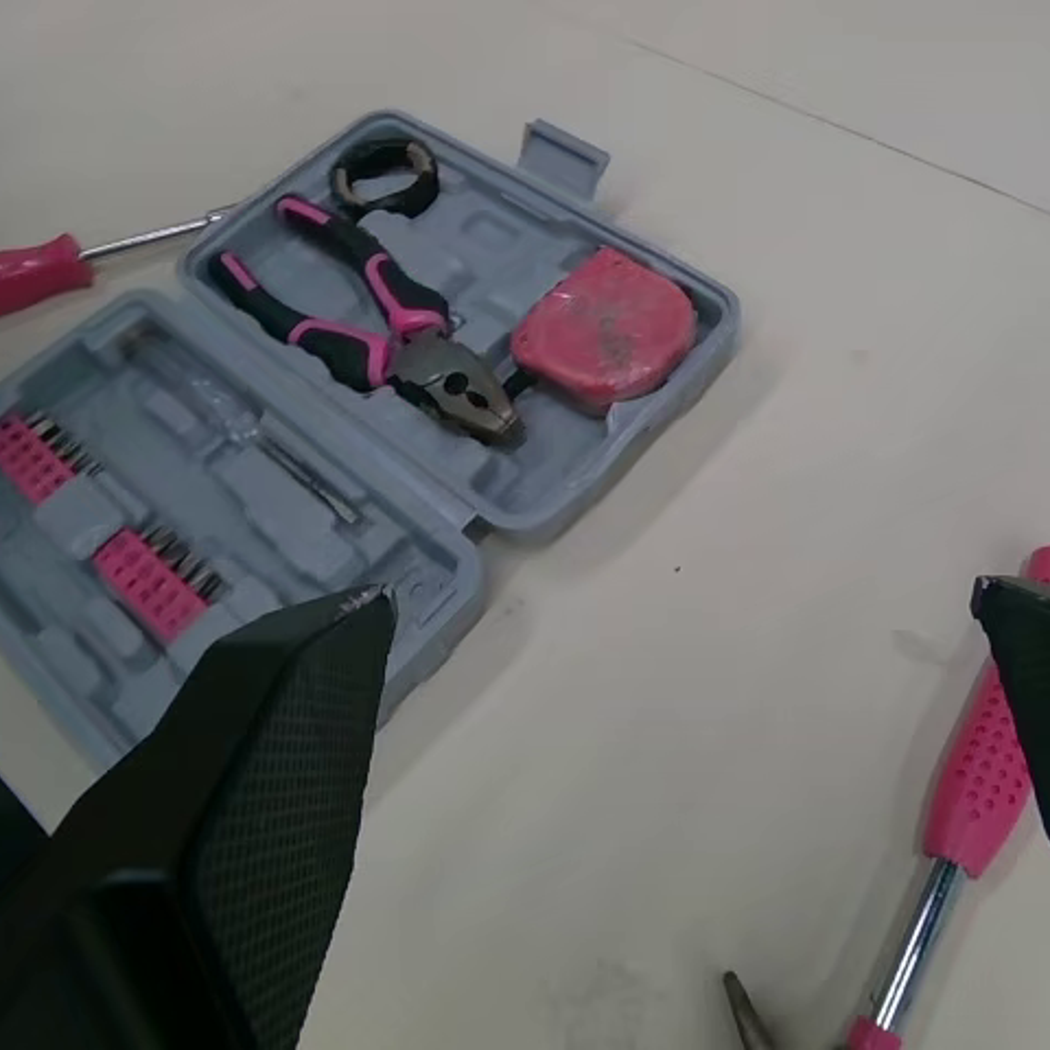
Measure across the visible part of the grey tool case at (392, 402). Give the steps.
Actual size ≈ 25.0 cm
Edge pixels: (25, 674), (623, 232)
Size in the image = √((623 − 25)² + (674 − 232)²) = 744 px
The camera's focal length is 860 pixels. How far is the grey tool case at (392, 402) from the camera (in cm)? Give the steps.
Depth = focal length × actual size ÷ size in the image = 860 × 25.0 ÷ 744 = 28.9 cm
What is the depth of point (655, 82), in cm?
39.5
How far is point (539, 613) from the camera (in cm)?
27.0
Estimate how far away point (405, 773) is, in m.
0.25
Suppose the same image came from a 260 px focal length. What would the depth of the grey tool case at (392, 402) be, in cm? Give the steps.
Depth = focal length × actual size ÷ size in the image = 260 × 25.0 ÷ 744 = 8.7 cm
